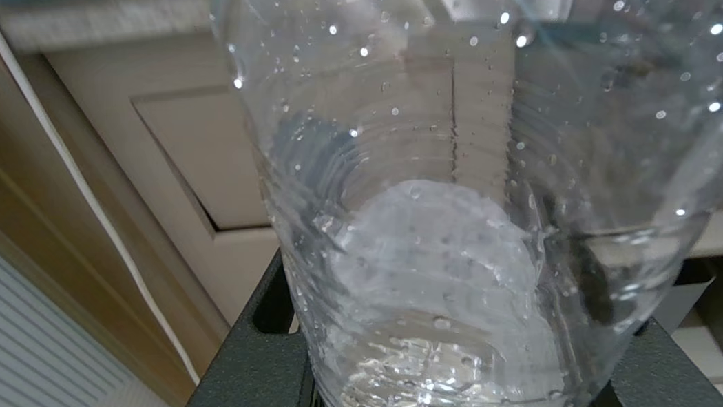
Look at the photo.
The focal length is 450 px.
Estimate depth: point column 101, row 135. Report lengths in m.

Estimated at 0.468 meters.

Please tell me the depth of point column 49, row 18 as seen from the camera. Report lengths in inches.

I'd estimate 14.0 inches.

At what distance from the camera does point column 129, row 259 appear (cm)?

Somewhere near 49.6 centimeters.

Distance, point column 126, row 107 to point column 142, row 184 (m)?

It comes to 0.097 meters.

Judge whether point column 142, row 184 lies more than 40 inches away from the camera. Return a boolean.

false

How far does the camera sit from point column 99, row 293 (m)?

Roughly 0.547 meters.

